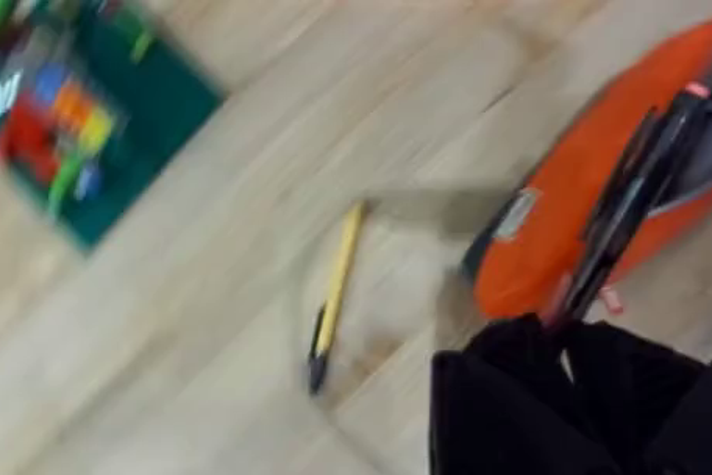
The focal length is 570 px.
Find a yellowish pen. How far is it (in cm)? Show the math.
Pixel: (327, 319)
Endpoints: (310, 390), (355, 205)
Span in pixels = sqrt((355 - 310)^2 + (390 - 205)^2) = 190 px
True span: about 14.6 cm
Depth = focal length * true span / span in pixels = 570 * 14.6 / 190 = 43.8 cm
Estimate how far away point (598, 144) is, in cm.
34.5
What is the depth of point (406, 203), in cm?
43.4
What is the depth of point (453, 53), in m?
0.43
